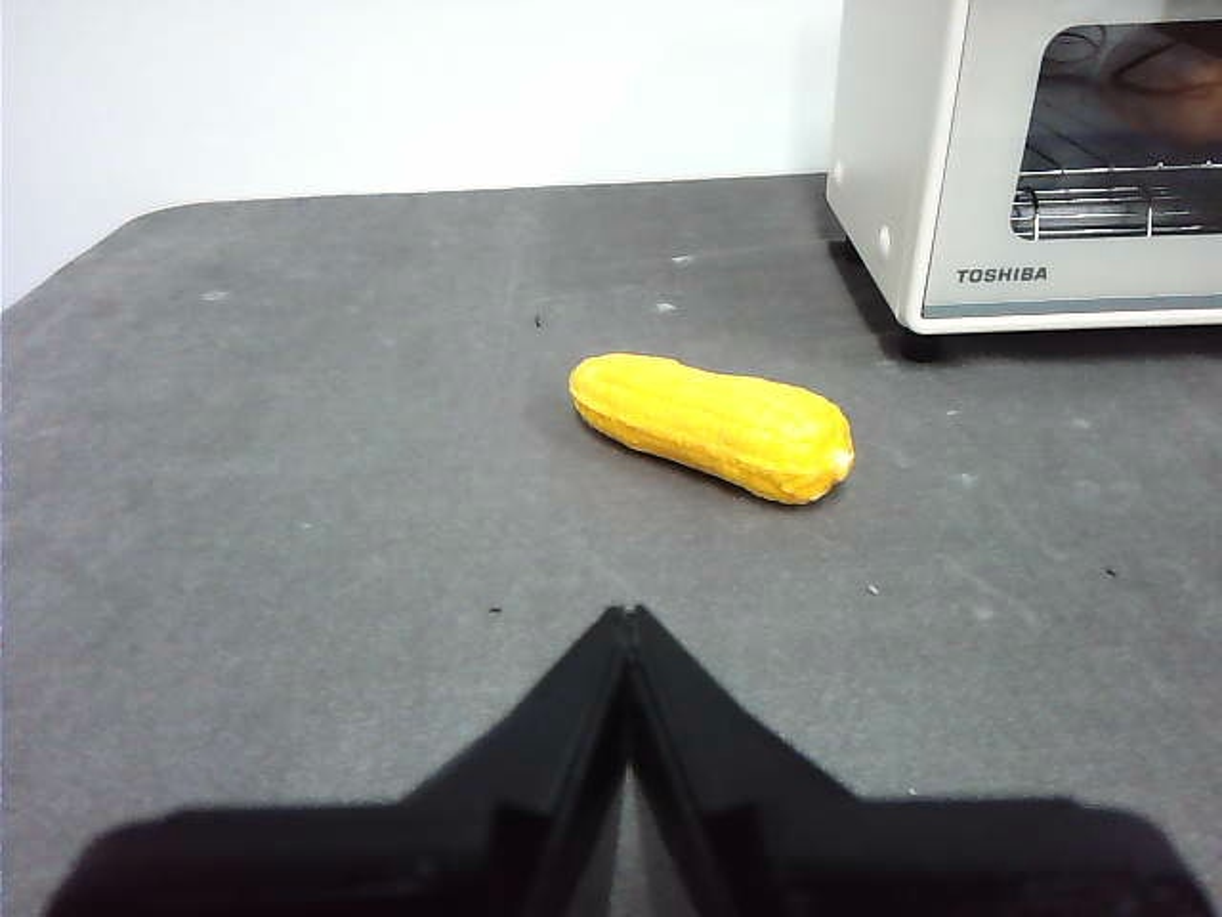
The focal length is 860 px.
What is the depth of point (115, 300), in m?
0.568
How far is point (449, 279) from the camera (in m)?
0.573
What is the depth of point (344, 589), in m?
0.320
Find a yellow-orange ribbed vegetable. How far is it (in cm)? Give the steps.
Position in the image: (774, 438)
Edges: (695, 466), (725, 376)
Apparent size = √((725 − 695)² + (466 − 376)²) = 95 px
Actual size ≈ 3.9 cm
Depth = focal length × actual size / apparent size = 860 × 3.9 / 95 = 35.3 cm
